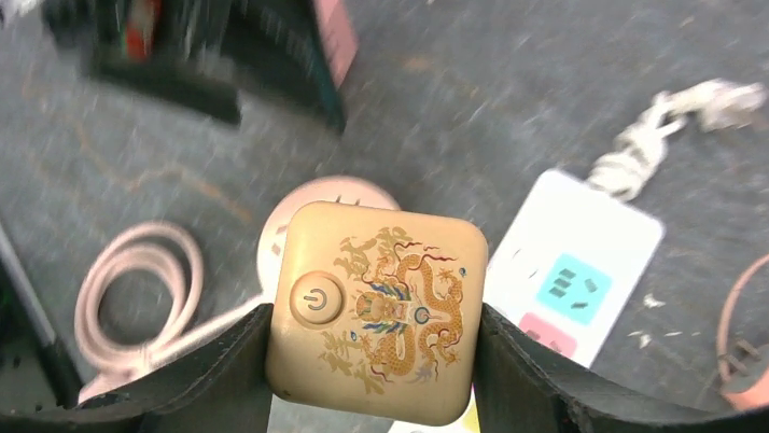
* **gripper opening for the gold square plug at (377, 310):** 5.4 centimetres
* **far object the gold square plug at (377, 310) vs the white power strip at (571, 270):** The white power strip
